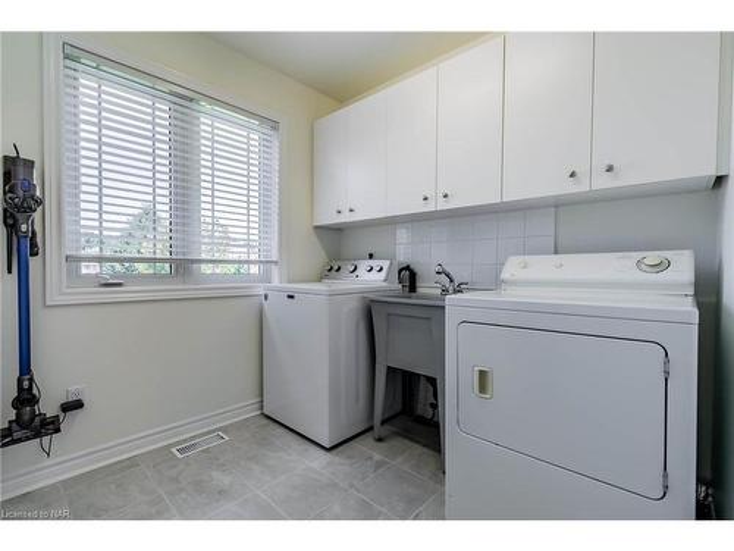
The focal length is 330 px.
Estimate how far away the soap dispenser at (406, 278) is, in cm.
229.9
